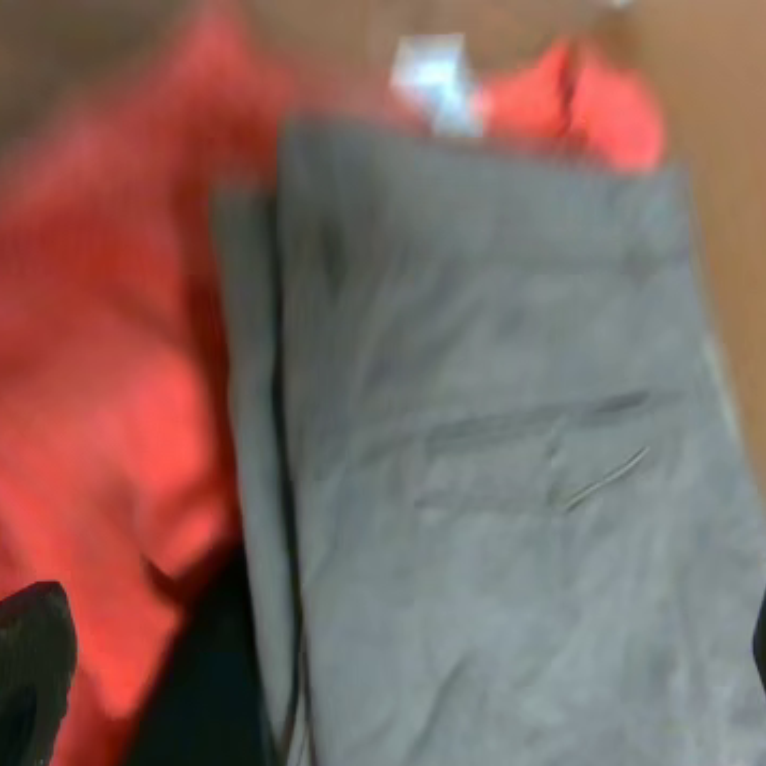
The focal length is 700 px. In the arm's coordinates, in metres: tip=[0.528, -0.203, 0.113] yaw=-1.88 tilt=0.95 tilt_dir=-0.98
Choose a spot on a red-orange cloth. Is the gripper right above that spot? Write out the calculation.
Red-orange cloth: at (9, 430)
Where the gripper would land: (126, 605)
Error right in the image ≈ -0.033 m
Error up in the image ≈ 0.039 m
Image right, in the arm's axes = (cos(yaw), sin(yaw)) = (cos(-1.88), sin(-1.88)) = (-0.304, -0.953)
Image up, in the arm's axes = (-sin(yaw), cos(yaw)) = (0.953, -0.304)
Move = error right × image right + error up × image up = -0.033 × (-0.304, -0.953) + 0.039 × (0.953, -0.304) = (0.047, 0.020) m
Target = tip + move = (0.528, -0.203) + (0.047, 0.020) = (0.575, -0.183) m
Distance to move = √(0.047² + 0.020²) = 0.051 m
Lined up (within 0.02 m)? 0.051 ≥ 0.02, so no
